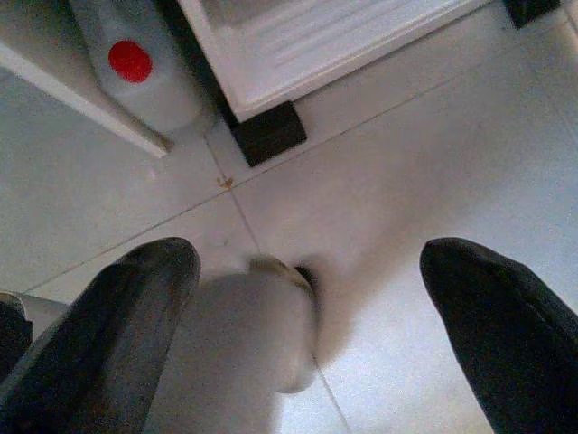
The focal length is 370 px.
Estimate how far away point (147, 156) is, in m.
0.623
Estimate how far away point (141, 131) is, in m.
0.525
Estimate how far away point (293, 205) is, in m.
0.613
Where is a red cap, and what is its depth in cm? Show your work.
Pixel: (136, 68)
Opposite edges: (118, 74), (141, 48)
Size in the image = √((141 - 118)² + (74 - 48)²) = 35 px
Actual size ≈ 3.7 cm
Distance = focal length × actual size / size in the image = 370 × 3.7 / 35 = 39.1 cm
